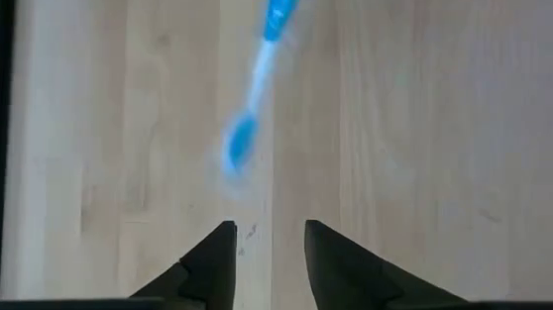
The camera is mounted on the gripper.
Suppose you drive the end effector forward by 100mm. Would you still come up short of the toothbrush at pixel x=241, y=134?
Yes
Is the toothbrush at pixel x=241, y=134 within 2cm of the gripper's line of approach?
Yes
